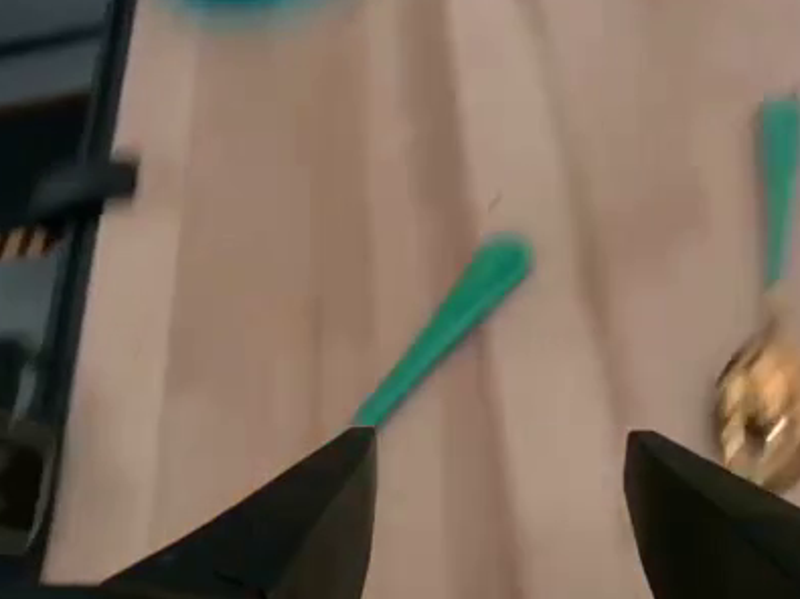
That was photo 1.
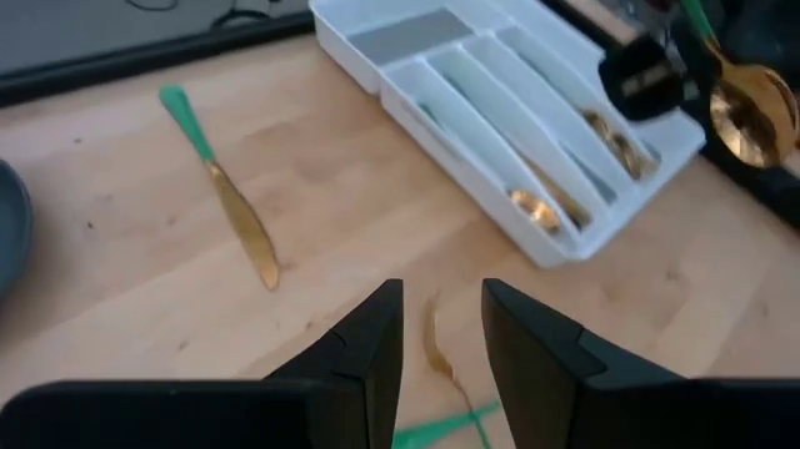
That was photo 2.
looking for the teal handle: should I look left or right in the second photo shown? left
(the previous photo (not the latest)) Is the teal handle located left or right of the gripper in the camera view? right
